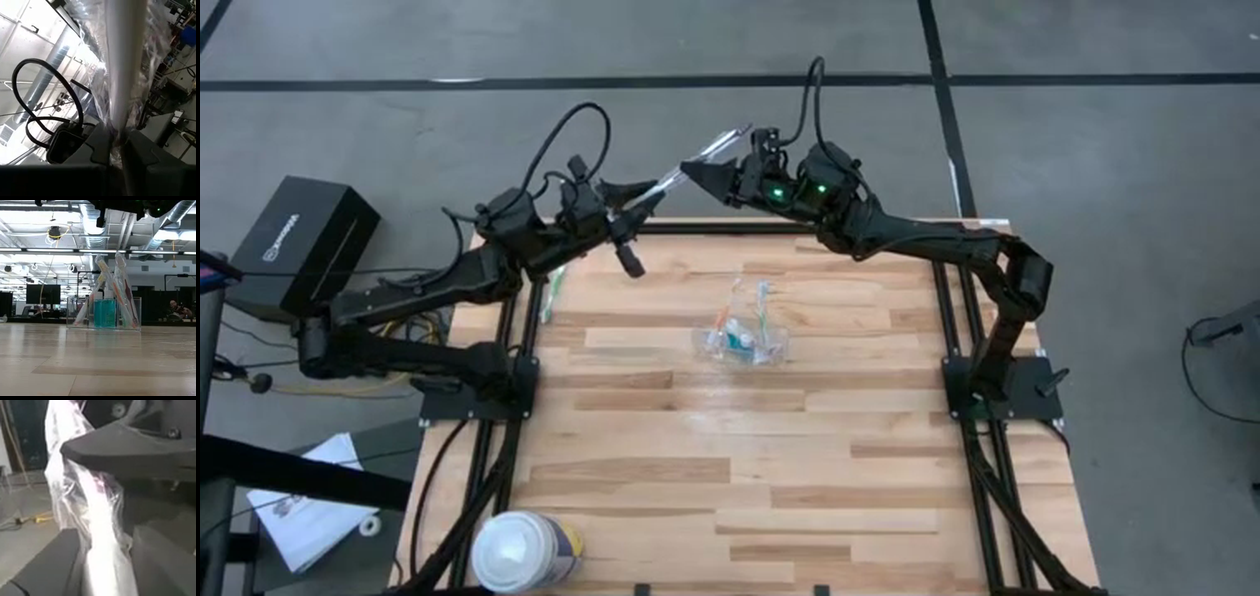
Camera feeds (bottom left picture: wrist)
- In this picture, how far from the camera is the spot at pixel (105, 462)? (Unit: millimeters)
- 147 mm
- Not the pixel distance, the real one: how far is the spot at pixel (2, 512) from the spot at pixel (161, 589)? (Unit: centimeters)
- 499.5 cm
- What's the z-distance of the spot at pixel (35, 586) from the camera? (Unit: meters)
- 0.073 m
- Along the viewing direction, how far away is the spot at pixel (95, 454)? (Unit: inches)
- 5.7 in
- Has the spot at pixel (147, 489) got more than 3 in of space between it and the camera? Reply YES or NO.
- YES
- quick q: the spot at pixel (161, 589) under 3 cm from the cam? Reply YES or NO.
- NO
